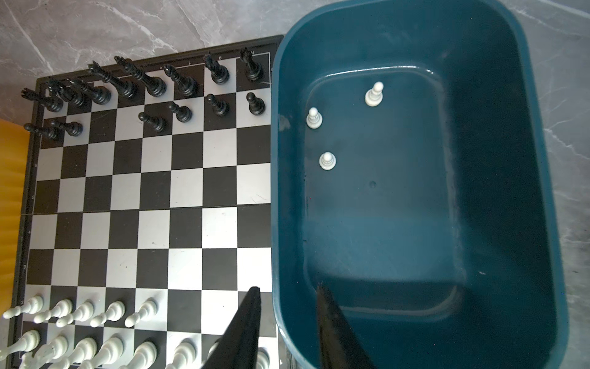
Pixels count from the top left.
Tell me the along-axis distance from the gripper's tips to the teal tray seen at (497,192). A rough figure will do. 6 cm
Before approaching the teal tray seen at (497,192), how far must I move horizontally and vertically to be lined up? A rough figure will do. right 15 cm, up 1 cm
